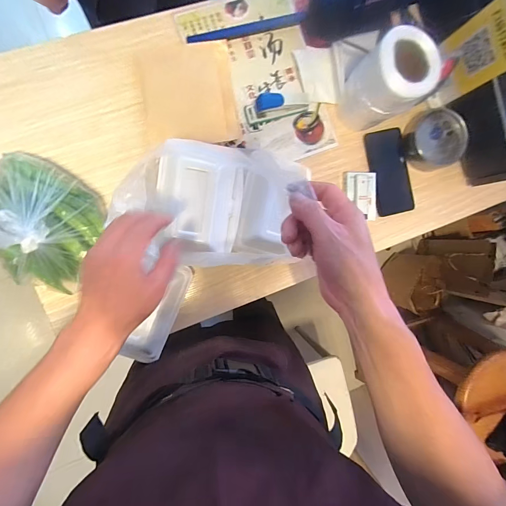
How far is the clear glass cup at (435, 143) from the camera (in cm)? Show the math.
Edges: (402, 139), (468, 139)
Real size ≈ 12.6 cm
Size in pixels = 468 - 402 = 66 px
Focal length ≈ 310 px
Distance = focal length · real size / size in pixels = 310 · 12.6 / 66 = 59.2 cm
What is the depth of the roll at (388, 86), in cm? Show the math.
Edges: (431, 38), (347, 126)
Real size ≈ 20.1 cm
Size in pixels = √((431 - 347)² + (126 - 38)²) = 122 px
Distance = focal length · real size / size in pixels = 310 · 20.1 / 122 = 51.1 cm
